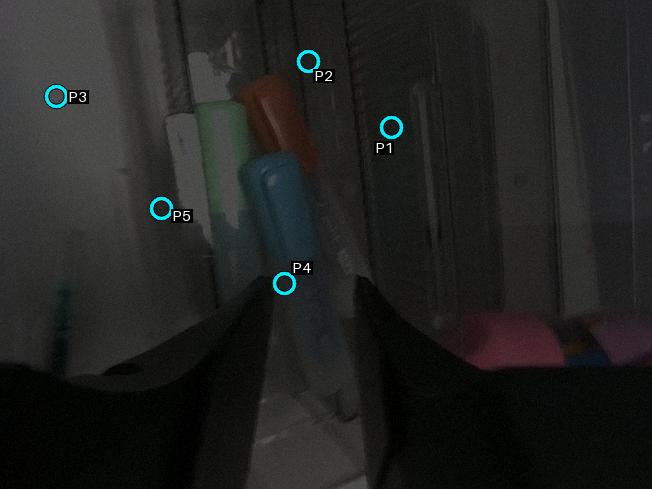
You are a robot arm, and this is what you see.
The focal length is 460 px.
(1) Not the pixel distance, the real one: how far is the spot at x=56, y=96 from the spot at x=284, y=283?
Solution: 149 mm
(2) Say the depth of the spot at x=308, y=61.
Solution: 278 mm
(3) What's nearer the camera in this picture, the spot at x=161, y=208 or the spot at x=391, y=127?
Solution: the spot at x=391, y=127
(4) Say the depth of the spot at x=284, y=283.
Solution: 202 mm
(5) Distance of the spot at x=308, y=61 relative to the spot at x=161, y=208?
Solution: 125 mm
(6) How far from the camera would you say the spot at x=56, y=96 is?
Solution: 226 mm
